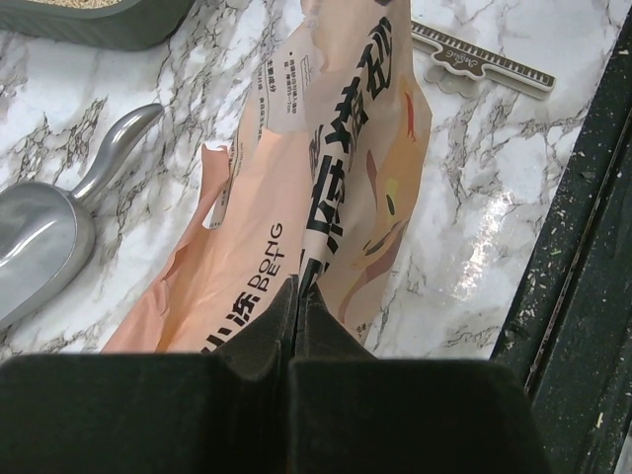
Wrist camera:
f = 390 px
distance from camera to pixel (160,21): 12.5 inches
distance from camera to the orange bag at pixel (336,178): 5.0 inches
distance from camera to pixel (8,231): 12.1 inches
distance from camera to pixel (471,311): 11.1 inches
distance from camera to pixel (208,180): 9.0 inches
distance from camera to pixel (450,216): 11.7 inches
